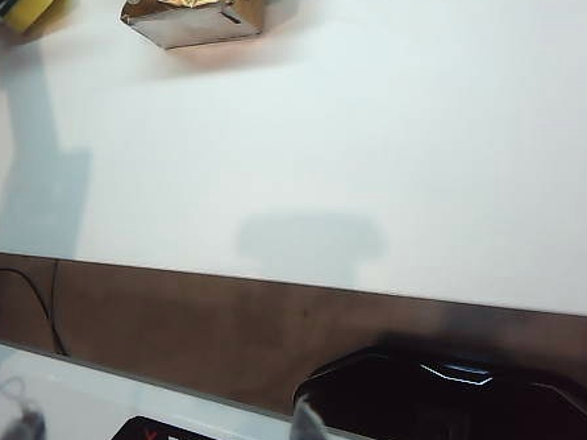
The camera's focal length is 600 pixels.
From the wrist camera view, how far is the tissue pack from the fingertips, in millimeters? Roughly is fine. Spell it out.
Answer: Three hundred fifty-nine millimetres
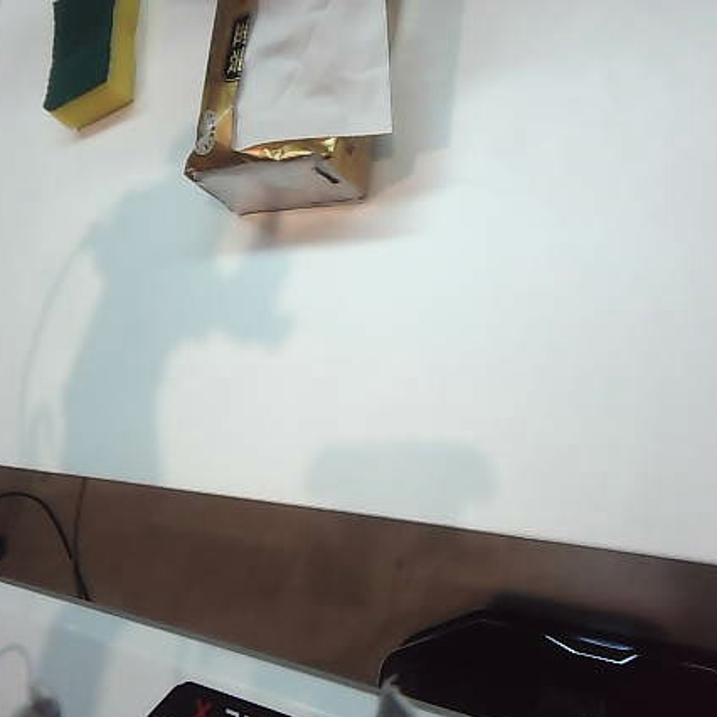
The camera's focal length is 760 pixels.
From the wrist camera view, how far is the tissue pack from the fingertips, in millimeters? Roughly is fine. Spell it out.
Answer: Three hundred sixty-eight millimetres
